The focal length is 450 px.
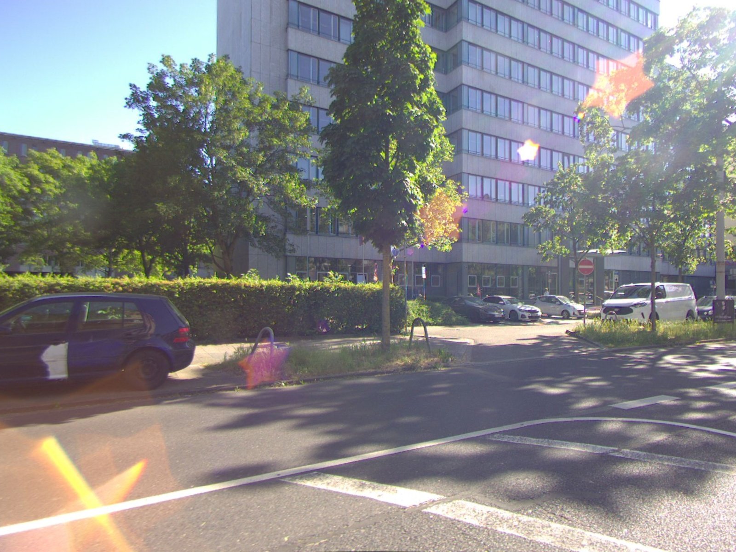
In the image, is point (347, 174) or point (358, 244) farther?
point (358, 244)

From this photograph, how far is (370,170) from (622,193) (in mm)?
12722

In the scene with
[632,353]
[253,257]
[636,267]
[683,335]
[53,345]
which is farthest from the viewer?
[636,267]

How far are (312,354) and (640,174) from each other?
1469 centimetres

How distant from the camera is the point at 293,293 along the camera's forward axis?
1336 centimetres

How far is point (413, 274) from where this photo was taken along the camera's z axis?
39690mm

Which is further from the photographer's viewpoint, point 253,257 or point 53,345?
point 253,257

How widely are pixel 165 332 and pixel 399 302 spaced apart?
903 cm

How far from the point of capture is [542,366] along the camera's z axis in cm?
878

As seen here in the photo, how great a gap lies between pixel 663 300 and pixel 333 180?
16.4m

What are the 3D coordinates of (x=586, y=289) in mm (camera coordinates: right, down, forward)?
(23209, 1328, 47788)

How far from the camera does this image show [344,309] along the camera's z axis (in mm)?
14104

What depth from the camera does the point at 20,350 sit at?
20.6ft

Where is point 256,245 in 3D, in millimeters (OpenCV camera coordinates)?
(-8102, -2150, 33213)

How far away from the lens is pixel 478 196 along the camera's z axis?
40.3 m

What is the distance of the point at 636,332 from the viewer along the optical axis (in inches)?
560

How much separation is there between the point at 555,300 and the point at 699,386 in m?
24.9

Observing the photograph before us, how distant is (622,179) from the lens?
17342 millimetres

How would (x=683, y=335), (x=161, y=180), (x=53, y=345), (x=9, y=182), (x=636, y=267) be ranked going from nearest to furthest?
1. (x=53, y=345)
2. (x=683, y=335)
3. (x=161, y=180)
4. (x=9, y=182)
5. (x=636, y=267)

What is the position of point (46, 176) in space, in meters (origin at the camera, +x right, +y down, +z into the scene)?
(-31.96, -9.48, 45.65)

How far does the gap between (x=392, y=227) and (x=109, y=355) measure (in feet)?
18.3

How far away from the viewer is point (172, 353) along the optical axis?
285 inches
